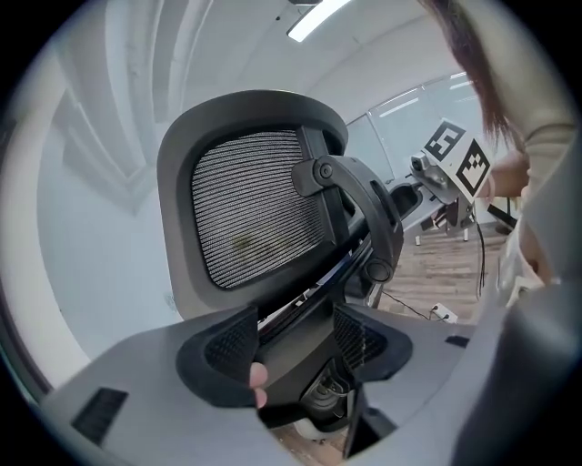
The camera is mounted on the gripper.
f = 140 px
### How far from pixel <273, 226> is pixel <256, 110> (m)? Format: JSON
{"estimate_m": 0.10}

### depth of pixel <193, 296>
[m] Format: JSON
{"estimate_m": 0.10}

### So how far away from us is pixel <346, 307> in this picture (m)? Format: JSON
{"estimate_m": 0.08}

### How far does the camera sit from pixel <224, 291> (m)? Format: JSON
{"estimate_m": 0.11}

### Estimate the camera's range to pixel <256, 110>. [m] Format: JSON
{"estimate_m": 0.09}

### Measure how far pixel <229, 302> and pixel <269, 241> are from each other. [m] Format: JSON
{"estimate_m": 0.06}

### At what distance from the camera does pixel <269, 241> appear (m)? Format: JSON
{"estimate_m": 0.12}

